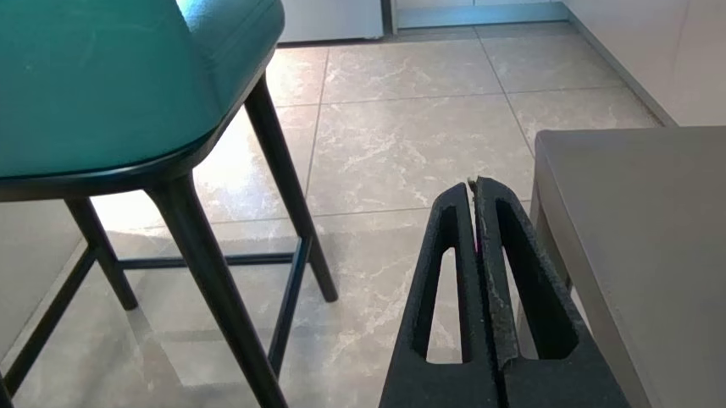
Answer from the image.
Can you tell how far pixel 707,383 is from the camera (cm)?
22.9 cm
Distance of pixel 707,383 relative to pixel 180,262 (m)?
0.941 m
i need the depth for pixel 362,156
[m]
1.527 m
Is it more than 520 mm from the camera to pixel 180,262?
yep
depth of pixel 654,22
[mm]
1412 mm
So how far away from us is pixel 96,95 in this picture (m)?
0.440 m
